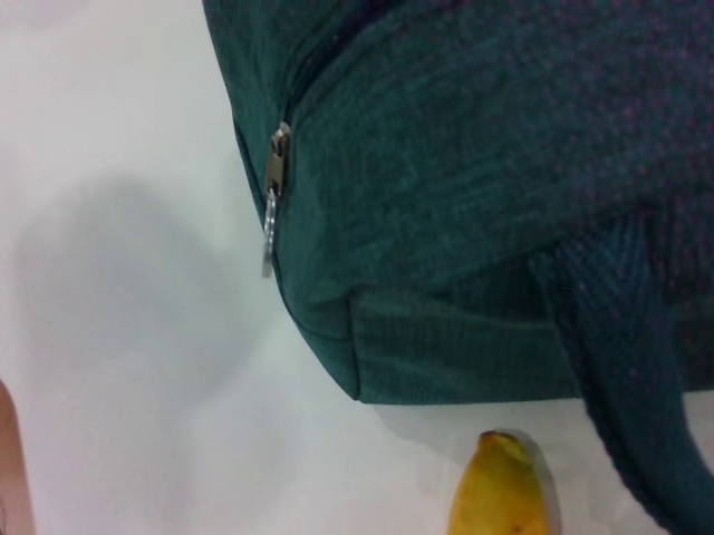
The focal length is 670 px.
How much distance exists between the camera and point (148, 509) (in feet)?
0.922

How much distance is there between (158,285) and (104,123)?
105mm

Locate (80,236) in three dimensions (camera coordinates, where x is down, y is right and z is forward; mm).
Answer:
(-16, -140, 336)

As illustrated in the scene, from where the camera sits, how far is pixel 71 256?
333 millimetres

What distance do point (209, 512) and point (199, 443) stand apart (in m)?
0.028

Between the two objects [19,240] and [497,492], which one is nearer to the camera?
[497,492]

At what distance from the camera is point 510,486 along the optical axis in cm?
24.8

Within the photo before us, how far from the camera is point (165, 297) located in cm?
31.6

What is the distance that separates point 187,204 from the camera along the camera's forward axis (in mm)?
333

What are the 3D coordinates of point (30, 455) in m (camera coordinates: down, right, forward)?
(0.081, -0.146, 0.299)

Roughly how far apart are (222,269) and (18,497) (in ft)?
0.425

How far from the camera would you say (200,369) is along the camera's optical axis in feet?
0.983

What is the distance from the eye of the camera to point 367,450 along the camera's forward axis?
0.275m

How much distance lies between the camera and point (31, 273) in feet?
1.093

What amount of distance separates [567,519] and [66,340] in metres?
0.232

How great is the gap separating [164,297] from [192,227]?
0.036 meters

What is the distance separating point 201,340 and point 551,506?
163 mm

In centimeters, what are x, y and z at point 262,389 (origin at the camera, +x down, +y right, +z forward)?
(5.2, -4.4, 29.1)

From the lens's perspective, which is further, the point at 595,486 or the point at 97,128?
the point at 97,128

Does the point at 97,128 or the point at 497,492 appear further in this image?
the point at 97,128

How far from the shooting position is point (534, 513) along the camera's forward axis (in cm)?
24.5
